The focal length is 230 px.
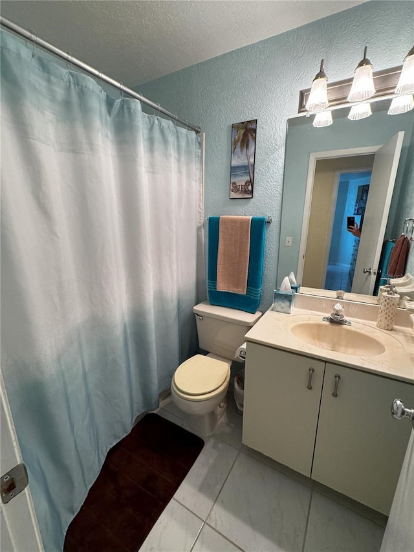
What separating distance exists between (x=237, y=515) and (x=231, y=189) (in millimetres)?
1849

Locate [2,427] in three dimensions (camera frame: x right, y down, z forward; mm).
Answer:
(-386, 286, 433)

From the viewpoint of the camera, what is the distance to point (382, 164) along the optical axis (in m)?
1.21

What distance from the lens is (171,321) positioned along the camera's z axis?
5.50 ft

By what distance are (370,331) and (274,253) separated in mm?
703

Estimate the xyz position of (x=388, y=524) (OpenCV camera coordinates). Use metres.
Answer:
(0.59, 0.81, 0.75)

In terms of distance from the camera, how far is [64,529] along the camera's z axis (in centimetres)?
103

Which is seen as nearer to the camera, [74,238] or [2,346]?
[2,346]

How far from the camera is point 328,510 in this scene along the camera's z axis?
1137mm

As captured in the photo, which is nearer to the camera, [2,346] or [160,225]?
[2,346]

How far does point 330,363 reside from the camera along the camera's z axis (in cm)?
99

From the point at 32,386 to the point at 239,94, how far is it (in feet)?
6.32

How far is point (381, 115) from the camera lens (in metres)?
1.19

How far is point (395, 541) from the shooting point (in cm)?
63

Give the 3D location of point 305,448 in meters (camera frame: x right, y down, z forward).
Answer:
(0.49, 0.85, 1.13)

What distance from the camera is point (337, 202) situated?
4.33ft

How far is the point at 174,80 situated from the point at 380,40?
1235 mm

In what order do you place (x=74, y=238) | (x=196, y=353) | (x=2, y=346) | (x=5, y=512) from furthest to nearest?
(x=196, y=353) → (x=74, y=238) → (x=2, y=346) → (x=5, y=512)

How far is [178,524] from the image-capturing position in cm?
108

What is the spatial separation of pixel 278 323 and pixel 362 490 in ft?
2.63

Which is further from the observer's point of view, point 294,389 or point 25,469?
point 294,389

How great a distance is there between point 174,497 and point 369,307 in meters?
1.48

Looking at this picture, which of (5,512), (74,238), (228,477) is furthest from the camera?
(228,477)
